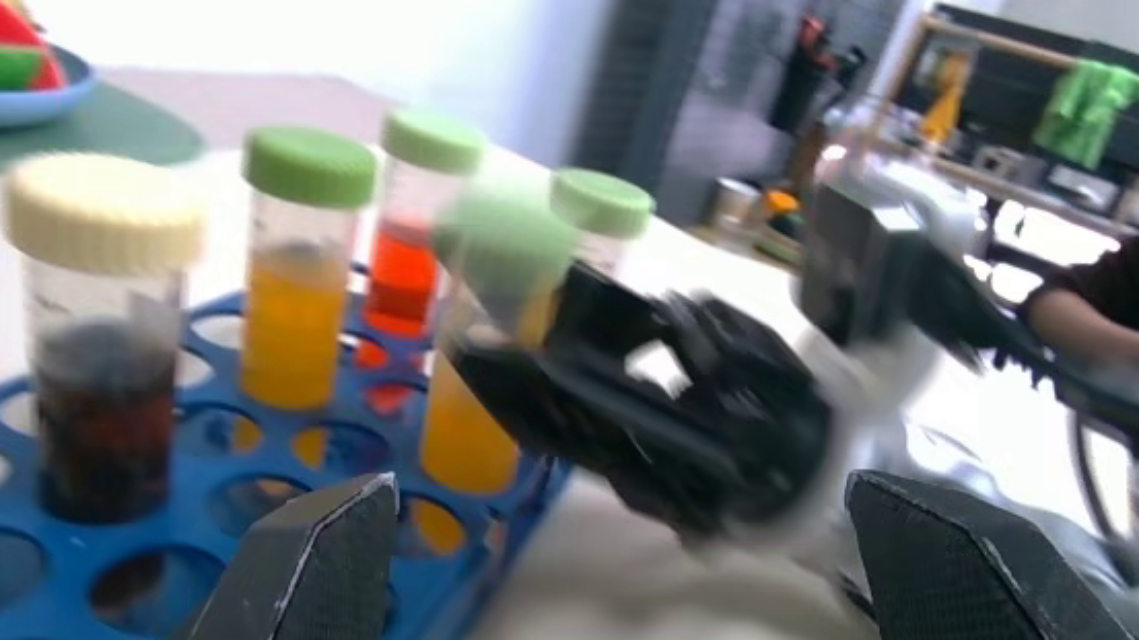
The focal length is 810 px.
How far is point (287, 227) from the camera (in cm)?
21.3
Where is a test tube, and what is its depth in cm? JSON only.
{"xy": [104, 229], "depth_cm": 14.3}
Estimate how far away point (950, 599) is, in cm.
7.8
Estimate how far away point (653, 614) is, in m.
0.273
